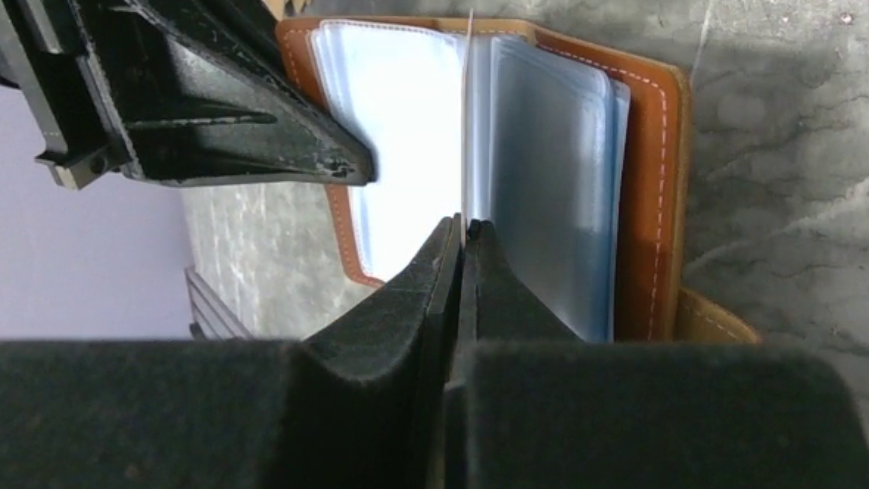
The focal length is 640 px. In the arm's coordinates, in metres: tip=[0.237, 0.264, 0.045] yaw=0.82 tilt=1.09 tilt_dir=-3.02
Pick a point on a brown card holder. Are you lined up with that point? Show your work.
Brown card holder: at (665, 312)
Spot straight below the gripper: (575, 203)
Error right in the picture ≈ 0.045 m
Error up in the picture ≈ -0.004 m
Picture right, in the arm's axes = (cos(yaw), sin(yaw)) = (cos(0.82), sin(0.82)) = (0.682, 0.731)
Picture up, in the arm's axes = (-sin(yaw), cos(yaw)) = (-0.731, 0.682)
Move = error right * picture right + error up * picture up = 0.045 * (0.682, 0.731) + (-0.004) * (-0.731, 0.682) = (0.034, 0.030) m
Target = tip + move = (0.237, 0.264) + (0.034, 0.030) = (0.271, 0.294) m
Length of the move = sqrt(0.034^2 + 0.030^2) = 0.045 m
Lined up (within 0.02 m)? 0.045 >= 0.02, so no
